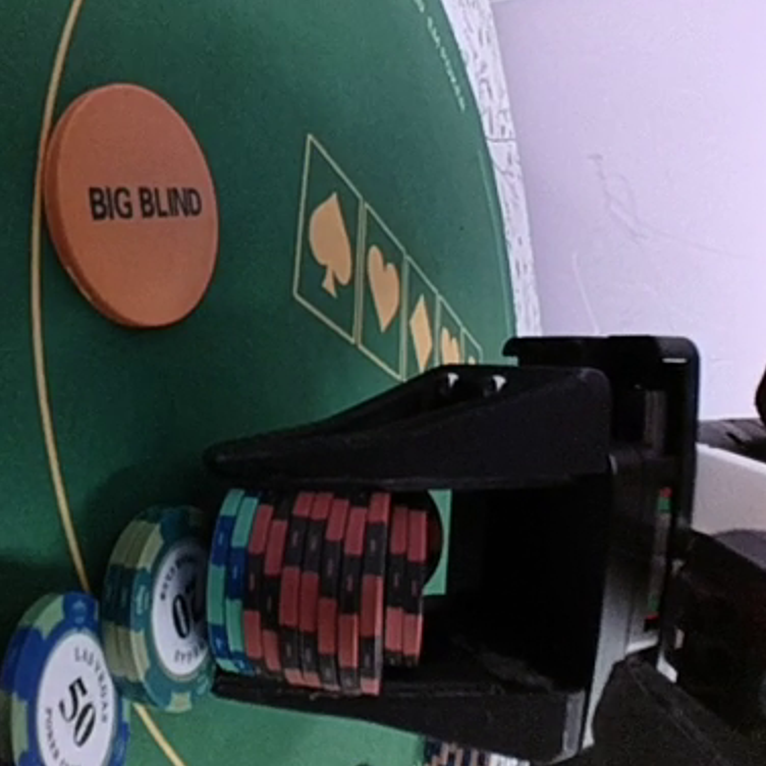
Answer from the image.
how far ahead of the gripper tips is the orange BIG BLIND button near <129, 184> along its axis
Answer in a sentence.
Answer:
That'd be 66 mm.
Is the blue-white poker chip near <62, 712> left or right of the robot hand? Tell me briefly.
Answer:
Should be left.
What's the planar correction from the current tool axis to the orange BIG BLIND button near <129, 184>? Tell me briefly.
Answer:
36 mm left and 63 mm up, roughly.
